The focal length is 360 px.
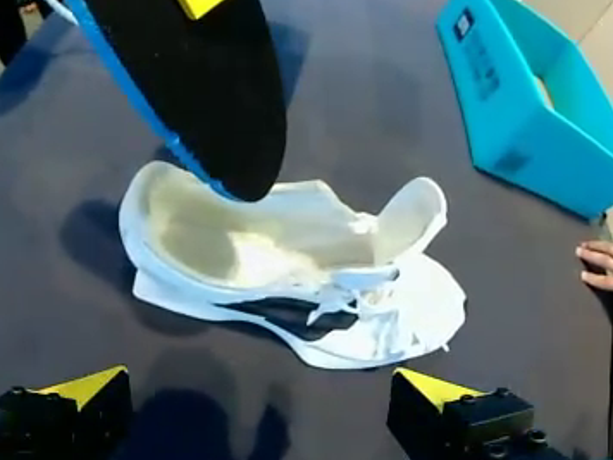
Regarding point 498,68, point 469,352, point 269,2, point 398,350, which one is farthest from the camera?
point 269,2

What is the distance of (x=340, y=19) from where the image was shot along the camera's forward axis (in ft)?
1.679

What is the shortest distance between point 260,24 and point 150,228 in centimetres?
13.1

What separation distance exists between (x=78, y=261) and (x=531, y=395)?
503mm

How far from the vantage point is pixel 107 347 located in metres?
0.248

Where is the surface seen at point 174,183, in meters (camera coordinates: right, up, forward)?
(-0.082, 0.030, 0.215)

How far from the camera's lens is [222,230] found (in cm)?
26.7

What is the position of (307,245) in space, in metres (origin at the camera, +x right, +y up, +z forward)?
(0.001, -0.011, 0.269)

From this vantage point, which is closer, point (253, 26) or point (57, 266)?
point (253, 26)

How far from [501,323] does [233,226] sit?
0.315 m

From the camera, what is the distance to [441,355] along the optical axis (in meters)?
0.327

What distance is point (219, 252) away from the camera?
26.9 cm

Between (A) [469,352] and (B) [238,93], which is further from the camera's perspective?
(A) [469,352]

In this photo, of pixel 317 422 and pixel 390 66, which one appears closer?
pixel 317 422

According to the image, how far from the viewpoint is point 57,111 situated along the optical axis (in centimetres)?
31.7

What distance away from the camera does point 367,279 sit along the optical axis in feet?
0.573

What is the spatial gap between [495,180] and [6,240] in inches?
22.82

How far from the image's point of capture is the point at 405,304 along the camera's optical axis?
0.772ft

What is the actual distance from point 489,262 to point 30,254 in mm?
483

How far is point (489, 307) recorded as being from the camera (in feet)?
1.201

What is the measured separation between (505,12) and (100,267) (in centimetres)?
78.4

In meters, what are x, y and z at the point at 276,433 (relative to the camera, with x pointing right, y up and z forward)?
(-0.020, -0.163, 0.259)

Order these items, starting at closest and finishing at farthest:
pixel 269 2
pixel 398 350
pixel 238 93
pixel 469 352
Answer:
pixel 238 93 < pixel 398 350 < pixel 469 352 < pixel 269 2
